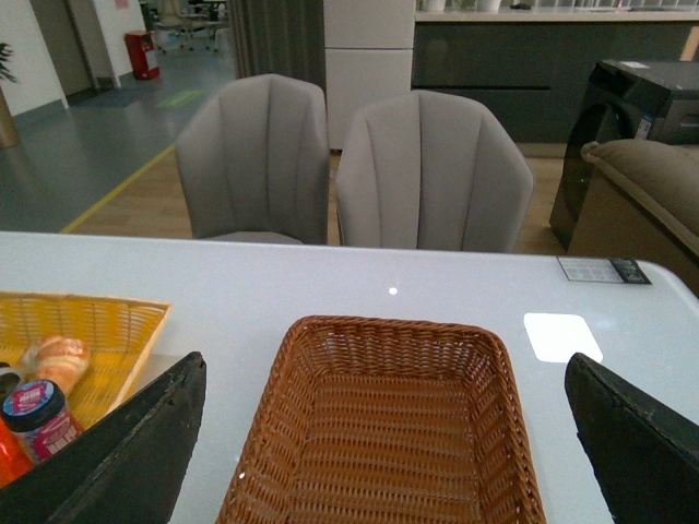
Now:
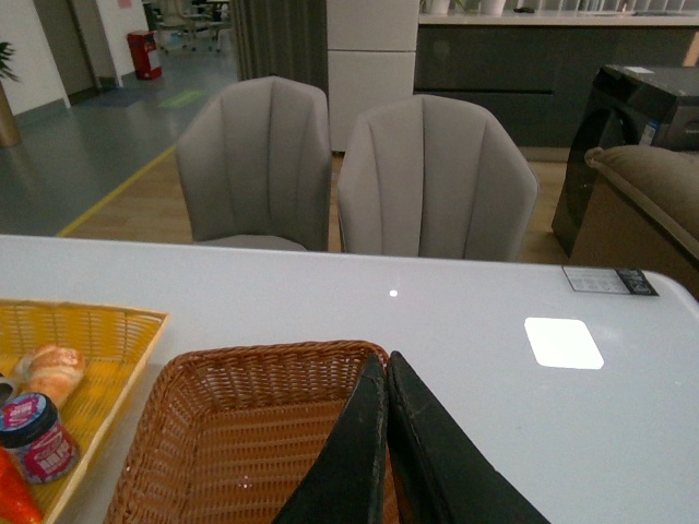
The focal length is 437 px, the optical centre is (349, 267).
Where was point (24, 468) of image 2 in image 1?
[33, 452]
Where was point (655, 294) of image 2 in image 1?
[648, 282]
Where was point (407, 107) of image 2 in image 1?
[405, 103]
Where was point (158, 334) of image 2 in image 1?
[161, 325]
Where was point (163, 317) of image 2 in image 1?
[166, 308]
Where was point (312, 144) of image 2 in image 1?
[311, 140]
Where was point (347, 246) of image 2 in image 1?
[346, 241]
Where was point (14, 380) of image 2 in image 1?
[21, 370]
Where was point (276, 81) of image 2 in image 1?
[275, 78]
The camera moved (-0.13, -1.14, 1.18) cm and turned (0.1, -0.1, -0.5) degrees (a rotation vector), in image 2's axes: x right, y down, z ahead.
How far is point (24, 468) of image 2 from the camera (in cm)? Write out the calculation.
In image 1: (33, 452)
Lens distortion: small
Without the rotation = (33, 452) rotated by (-0.1, 0.1, 0.5) degrees = (32, 450)
Shift in y = 450 - 468 = -18 px
Pixels from centre = 450 - 267 = 183 px
Depth = (focal length * move down - pixels from centre * move ahead) / shift = (437 * (-1.14) - 183 * 1.18) / (-18) = (-498.18 - 215.94) / (-18) = -714.12 / (-18) = 39.7 cm
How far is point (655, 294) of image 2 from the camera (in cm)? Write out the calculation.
In image 1: (648, 282)
Lens distortion: small
Without the rotation = (648, 282) rotated by (-0.1, 0.1, 0.5) degrees = (649, 285)
Shift in y = 285 - 294 = -9 px, too small to triangulate
Depth ≈ 73.3 cm
